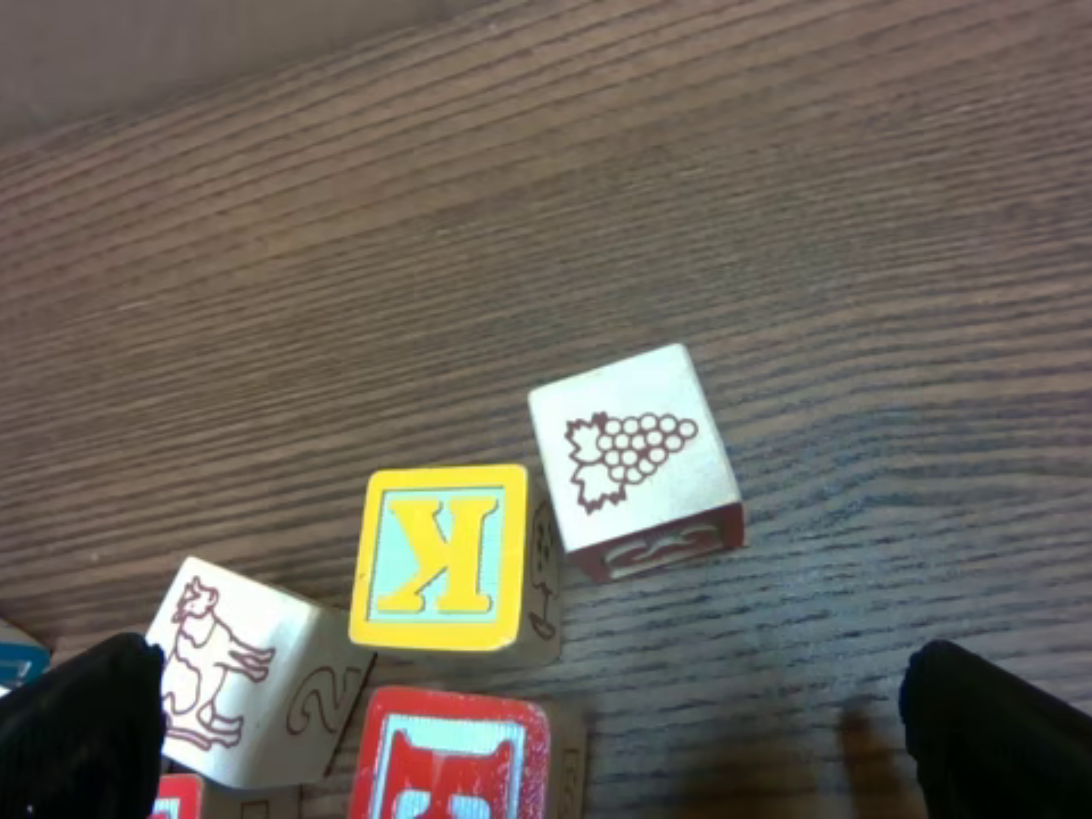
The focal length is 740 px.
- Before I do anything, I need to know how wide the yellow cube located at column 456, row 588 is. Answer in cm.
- 3.5 cm.
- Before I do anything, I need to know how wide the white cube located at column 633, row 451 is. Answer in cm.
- 2.9 cm.
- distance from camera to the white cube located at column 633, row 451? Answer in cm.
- 12.3 cm.
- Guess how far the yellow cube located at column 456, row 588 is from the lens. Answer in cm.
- 12.0 cm.
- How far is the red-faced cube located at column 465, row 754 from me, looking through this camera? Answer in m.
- 0.109 m.
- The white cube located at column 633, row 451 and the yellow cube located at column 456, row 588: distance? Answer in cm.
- 3.7 cm.
